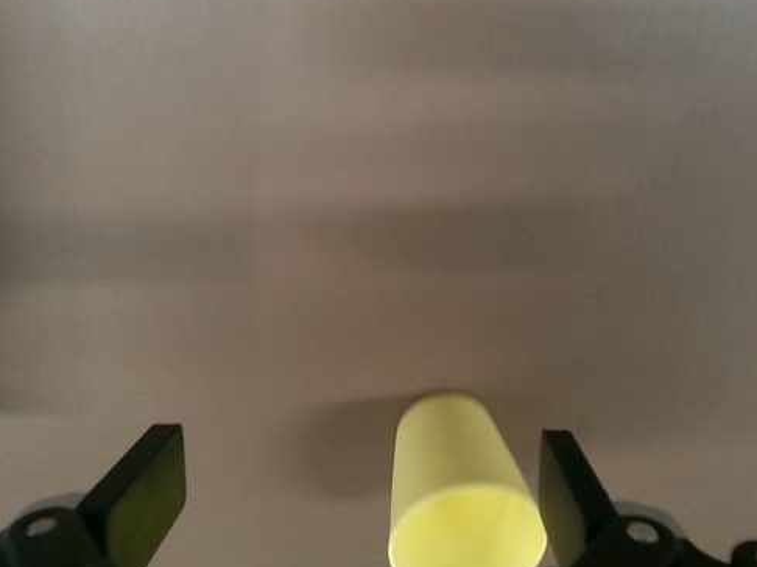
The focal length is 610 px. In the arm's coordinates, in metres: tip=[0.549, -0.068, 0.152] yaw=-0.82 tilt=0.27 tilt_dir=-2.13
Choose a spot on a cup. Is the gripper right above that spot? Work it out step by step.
Cup: pixel (461, 508)
Spot straight below the gripper: (359, 250)
Error right in the picture ≈ 0.050 m
Error up in the picture ≈ -0.140 m
Picture right, in the arm's axes = (cos(yaw), sin(yaw)) = (cos(-0.82), sin(-0.82)) = (0.682, -0.731)
Picture up, in the arm's axes = (-sin(yaw), cos(yaw)) = (0.731, 0.682)
Move = error right × picture right + error up × picture up = 0.050 × (0.682, -0.731) + (-0.140) × (0.731, 0.682) = (-0.068, -0.132) m
New position = tip + move = (0.549, -0.068) + (-0.068, -0.132) = (0.481, -0.200) m
Distance to move = √((-0.068)² + (-0.132)²) = 0.148 m
Lined up (within 0.02 m)? 0.148 ≥ 0.02, so no
